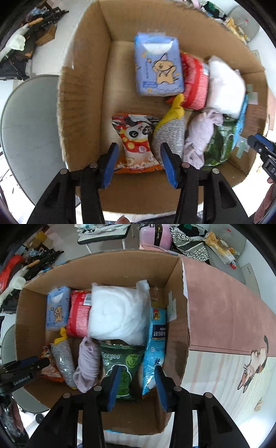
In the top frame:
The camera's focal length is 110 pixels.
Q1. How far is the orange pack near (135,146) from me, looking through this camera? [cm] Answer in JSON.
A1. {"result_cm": 13.8}

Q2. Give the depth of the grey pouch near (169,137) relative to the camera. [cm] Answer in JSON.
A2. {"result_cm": 13.9}

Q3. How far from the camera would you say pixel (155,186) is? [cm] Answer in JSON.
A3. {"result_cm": 14.2}

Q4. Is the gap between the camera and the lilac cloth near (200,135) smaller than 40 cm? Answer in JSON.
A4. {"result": true}

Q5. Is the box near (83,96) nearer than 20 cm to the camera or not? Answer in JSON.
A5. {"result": true}

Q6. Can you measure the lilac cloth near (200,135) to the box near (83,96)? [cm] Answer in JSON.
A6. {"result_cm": 17.7}

